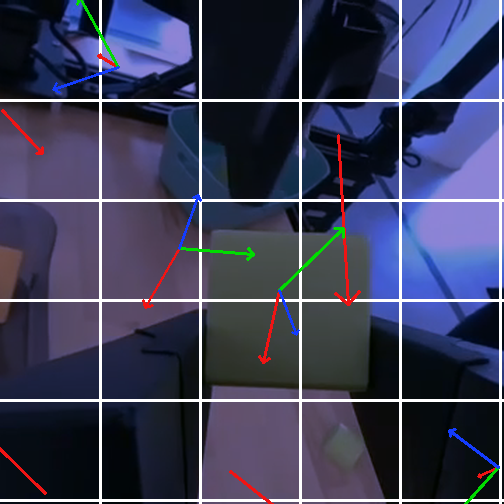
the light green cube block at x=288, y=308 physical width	3 cm
